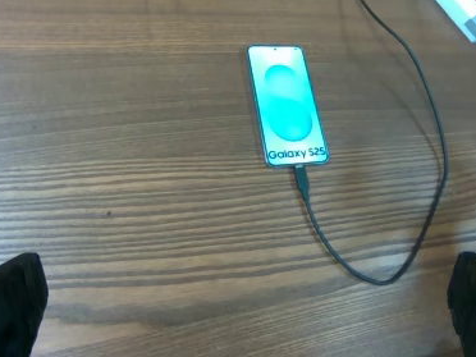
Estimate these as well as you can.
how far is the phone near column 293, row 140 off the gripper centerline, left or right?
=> 46 millimeters to the right, roughly.
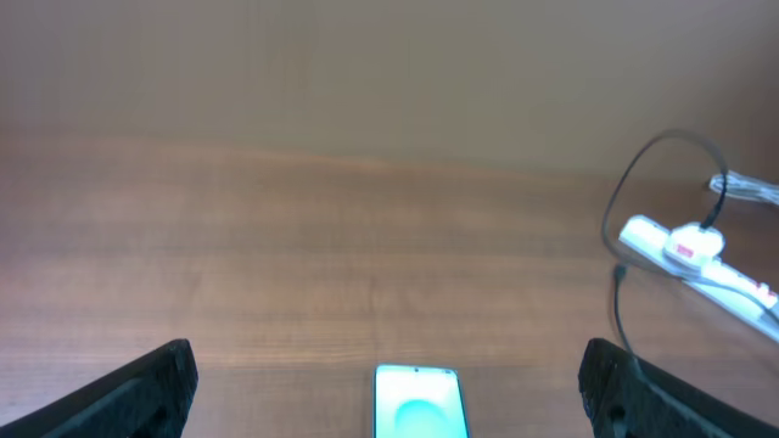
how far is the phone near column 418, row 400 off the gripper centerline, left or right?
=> 21 millimeters to the right, roughly.
